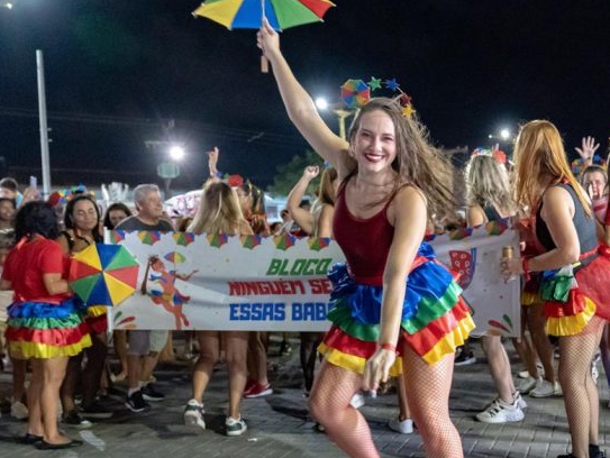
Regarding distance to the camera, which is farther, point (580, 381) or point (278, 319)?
point (278, 319)

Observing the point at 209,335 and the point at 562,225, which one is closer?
the point at 562,225

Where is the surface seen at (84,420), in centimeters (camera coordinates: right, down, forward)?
(-187, 163, 652)

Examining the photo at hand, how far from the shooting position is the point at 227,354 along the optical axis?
6149mm

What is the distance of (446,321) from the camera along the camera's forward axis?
3.50 metres

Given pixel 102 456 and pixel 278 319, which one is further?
pixel 278 319

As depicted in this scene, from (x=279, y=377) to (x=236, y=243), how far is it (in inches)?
92.7

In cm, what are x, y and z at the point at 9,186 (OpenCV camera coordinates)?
(-353, -50, 932)

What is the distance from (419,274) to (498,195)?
2.91 m

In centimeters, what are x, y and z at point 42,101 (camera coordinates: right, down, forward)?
(-800, -388, 2379)

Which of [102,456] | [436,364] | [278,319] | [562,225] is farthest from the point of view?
[278,319]

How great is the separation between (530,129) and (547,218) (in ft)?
1.81

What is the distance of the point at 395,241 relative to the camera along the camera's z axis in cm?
330

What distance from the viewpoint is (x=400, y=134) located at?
11.7 feet

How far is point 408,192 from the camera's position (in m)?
3.41

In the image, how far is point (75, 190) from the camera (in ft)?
29.0

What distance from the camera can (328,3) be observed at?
193 inches

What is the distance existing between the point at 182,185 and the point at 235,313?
51.0m

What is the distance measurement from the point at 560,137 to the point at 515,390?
101 inches

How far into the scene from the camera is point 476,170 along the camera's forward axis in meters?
6.29

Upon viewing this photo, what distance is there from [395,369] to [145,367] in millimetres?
3936

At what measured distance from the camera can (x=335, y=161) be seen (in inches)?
150

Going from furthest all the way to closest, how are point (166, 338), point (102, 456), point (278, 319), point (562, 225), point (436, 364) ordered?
point (166, 338) → point (278, 319) → point (102, 456) → point (562, 225) → point (436, 364)
